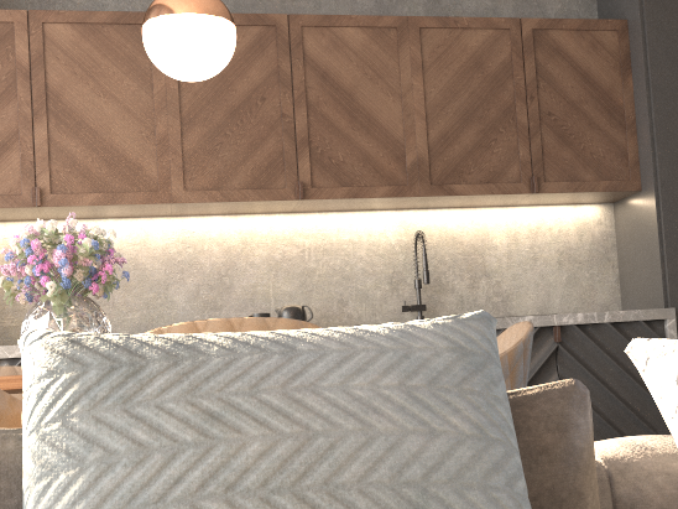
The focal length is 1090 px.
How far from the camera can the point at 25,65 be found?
491 centimetres

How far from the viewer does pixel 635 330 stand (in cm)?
499

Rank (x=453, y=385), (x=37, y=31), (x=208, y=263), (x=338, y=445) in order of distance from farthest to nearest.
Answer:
(x=208, y=263) → (x=37, y=31) → (x=453, y=385) → (x=338, y=445)

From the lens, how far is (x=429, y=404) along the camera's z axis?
1.10 m

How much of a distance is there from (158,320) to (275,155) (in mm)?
951

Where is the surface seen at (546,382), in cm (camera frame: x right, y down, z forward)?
(94, 58, 489)

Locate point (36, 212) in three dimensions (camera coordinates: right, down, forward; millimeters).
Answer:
(-1325, -181, 4964)

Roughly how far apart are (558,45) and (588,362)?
1.57 m

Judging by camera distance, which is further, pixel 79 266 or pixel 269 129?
pixel 269 129

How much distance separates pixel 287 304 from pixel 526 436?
4.11 metres

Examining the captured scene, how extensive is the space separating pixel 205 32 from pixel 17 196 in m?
2.29

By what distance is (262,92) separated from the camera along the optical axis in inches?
200

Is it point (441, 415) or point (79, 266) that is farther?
point (79, 266)

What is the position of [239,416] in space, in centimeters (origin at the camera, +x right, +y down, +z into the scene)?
(-9, 16, 105)

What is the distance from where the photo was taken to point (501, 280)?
18.0 feet

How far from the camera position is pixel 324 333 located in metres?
1.18

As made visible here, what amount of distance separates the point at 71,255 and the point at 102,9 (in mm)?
2943

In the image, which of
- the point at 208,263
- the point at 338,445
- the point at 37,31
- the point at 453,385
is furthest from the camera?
the point at 208,263

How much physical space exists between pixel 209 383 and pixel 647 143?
450 cm

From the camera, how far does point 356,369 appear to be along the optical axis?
112 cm

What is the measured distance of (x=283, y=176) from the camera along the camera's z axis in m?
5.03

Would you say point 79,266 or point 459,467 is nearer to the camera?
point 459,467

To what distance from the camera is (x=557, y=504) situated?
1.20 meters
